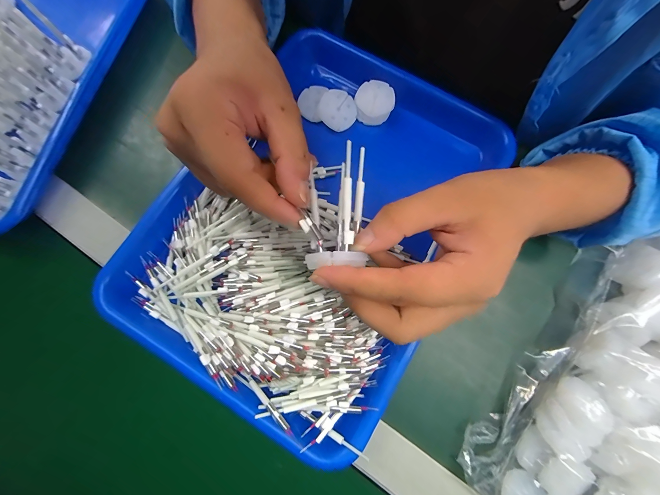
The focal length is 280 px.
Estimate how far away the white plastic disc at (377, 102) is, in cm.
27.6
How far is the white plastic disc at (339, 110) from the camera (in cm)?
27.4
